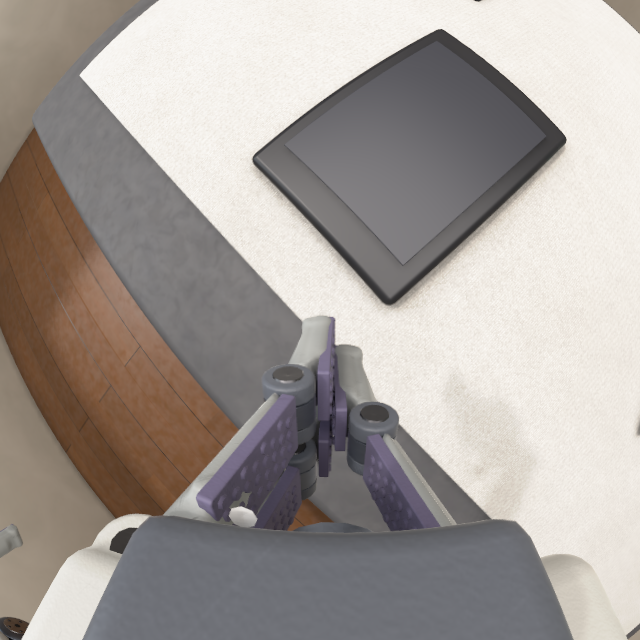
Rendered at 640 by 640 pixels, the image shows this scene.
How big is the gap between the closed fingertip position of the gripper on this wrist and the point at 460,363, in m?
0.355

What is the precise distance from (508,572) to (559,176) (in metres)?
0.589

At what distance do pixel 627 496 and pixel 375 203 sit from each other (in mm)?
737

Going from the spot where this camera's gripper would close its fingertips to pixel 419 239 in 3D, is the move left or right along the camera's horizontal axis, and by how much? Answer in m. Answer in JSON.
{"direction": "right", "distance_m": 0.123}

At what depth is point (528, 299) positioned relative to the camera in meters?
0.412

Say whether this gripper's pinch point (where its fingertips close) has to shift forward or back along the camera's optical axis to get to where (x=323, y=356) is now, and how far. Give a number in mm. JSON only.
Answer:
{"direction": "back", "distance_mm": 28}

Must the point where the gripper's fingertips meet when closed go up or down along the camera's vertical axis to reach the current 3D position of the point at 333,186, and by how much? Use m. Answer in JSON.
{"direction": "up", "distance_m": 0.202}

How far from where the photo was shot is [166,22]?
1.583ft

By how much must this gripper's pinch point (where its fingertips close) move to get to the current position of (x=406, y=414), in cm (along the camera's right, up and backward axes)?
(11.6, -10.8, -30.8)

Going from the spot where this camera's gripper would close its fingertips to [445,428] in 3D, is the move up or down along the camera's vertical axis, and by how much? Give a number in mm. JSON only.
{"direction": "down", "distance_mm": 131}

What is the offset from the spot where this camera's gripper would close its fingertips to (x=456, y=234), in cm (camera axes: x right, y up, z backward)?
(17.5, 13.7, -27.0)

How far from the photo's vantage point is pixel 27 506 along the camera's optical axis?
947mm

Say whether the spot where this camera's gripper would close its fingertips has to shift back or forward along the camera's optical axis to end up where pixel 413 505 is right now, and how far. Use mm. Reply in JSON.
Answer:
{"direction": "back", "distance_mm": 69}

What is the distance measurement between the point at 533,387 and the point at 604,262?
244mm

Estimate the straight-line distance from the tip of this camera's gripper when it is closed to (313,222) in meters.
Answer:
0.337

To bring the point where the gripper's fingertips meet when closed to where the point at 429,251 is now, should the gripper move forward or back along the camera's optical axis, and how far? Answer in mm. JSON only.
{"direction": "forward", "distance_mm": 276}

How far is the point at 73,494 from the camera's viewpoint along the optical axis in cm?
123.9

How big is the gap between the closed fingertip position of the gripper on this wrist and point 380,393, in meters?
0.331

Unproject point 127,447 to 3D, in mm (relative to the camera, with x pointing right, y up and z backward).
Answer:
(-926, -613, -1318)

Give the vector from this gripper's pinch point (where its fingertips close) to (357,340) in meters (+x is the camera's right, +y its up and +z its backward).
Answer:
(0.046, -0.003, -0.315)
